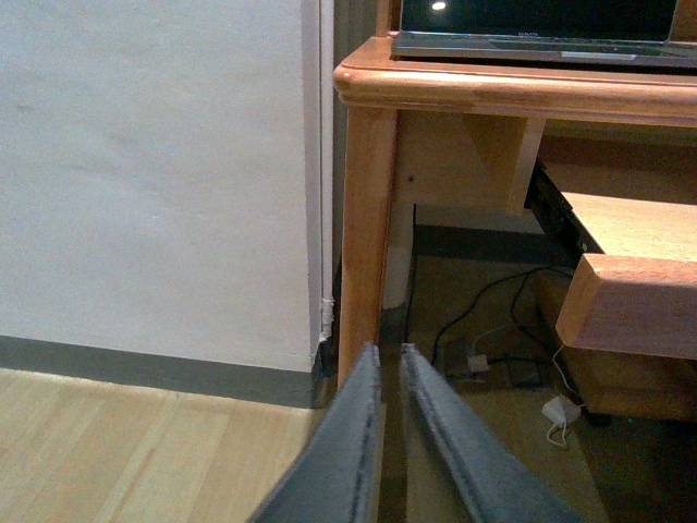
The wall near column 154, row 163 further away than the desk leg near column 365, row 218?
Yes

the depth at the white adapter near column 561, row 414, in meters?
Approximately 0.975 meters

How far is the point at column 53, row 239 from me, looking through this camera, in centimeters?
Approximately 79.5 centimeters

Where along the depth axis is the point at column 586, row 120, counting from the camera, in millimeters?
Approximately 300 millimeters

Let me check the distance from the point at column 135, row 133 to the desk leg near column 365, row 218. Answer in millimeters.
Approximately 485 millimeters

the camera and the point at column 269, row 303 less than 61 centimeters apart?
No

